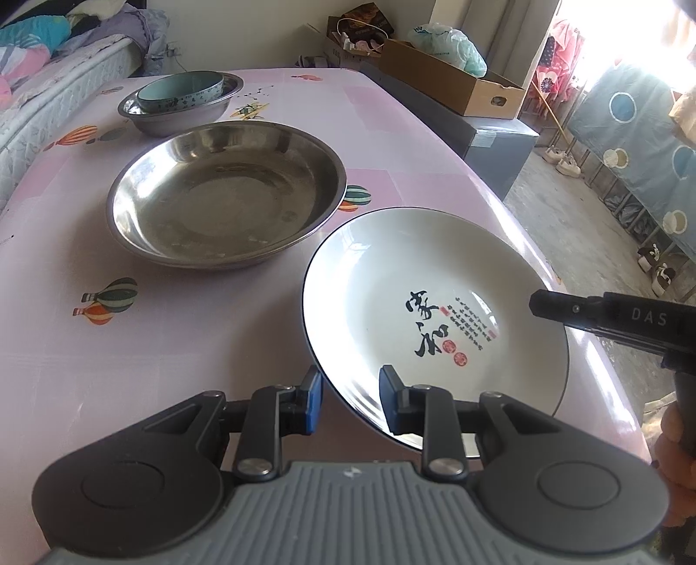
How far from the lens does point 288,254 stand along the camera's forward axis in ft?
0.777

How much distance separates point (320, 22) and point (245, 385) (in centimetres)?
197.3

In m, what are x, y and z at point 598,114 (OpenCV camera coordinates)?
(1.658, -1.207, 1.424)

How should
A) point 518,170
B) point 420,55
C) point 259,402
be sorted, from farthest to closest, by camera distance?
point 518,170 > point 420,55 > point 259,402

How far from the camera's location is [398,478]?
56mm

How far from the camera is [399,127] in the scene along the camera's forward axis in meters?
0.414

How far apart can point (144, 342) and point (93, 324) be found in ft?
0.158

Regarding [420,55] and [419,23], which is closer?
[420,55]

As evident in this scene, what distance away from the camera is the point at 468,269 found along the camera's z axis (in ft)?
0.721

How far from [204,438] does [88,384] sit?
0.154 meters

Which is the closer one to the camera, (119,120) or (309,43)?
(119,120)

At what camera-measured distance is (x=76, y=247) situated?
204mm

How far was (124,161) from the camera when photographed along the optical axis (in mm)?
281

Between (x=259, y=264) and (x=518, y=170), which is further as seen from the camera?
(x=518, y=170)

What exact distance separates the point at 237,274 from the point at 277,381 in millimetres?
84

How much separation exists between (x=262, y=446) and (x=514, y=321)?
0.619 ft

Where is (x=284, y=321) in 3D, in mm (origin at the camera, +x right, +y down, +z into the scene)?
(-42, 17, 203)

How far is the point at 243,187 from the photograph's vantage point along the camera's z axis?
10.63 inches

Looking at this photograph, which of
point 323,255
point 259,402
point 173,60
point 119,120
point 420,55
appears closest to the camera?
point 259,402

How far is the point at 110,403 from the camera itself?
14.8 centimetres

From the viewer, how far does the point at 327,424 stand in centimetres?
17.0

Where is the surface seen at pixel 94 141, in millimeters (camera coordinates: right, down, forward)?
(-350, -210, 300)

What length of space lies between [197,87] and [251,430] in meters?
0.443
